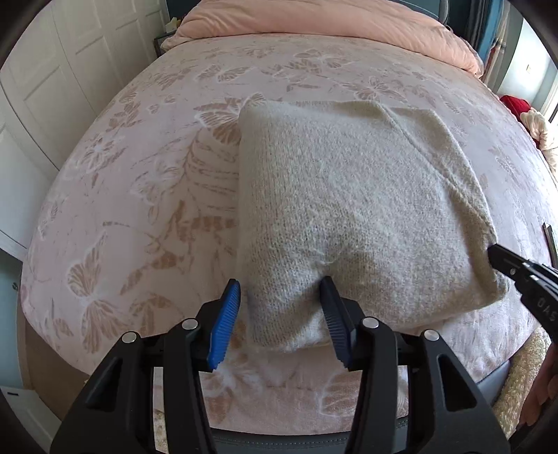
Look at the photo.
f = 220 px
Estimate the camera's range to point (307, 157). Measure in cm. 15 cm from the camera.
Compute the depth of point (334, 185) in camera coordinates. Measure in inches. Point (334, 185) sits about 5 in away.
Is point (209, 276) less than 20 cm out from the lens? yep
